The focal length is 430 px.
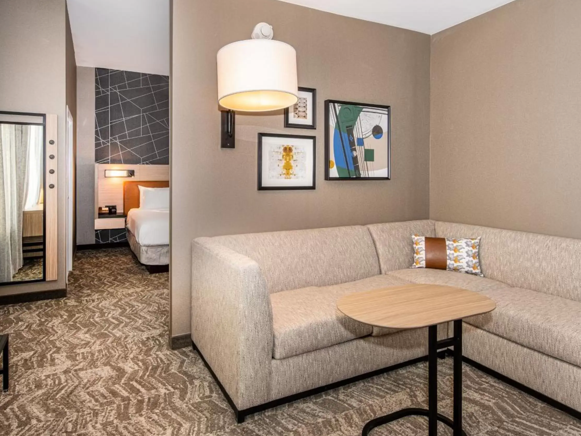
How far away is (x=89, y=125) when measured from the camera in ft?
22.8

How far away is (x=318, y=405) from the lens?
2243 mm

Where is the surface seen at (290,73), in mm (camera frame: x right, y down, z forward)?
(1, -755, 2295)

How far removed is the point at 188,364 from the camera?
277 centimetres

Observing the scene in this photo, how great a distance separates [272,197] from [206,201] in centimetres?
52

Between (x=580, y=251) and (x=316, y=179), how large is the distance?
187 cm

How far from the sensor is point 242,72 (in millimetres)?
2225

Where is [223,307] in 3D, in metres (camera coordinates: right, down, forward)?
(-0.36, 0.48, 2.28)

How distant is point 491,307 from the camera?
1.83 meters

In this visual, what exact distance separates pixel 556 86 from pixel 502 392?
2103 millimetres

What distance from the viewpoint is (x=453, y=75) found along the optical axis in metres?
3.80

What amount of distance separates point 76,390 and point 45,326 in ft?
4.26

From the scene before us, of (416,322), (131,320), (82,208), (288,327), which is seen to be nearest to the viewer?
(416,322)

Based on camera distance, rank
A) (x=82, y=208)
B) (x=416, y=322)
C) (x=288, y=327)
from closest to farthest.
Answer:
(x=416, y=322), (x=288, y=327), (x=82, y=208)

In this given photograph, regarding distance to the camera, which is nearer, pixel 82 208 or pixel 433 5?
pixel 433 5

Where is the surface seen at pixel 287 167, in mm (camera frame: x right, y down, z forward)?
(-23, -388, 3369)

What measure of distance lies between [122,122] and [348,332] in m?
6.13

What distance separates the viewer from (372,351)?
247 cm

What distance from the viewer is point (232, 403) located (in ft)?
7.12

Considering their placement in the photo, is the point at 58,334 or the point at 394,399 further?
the point at 58,334

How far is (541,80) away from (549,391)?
84.5 inches

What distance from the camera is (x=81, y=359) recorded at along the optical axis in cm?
282
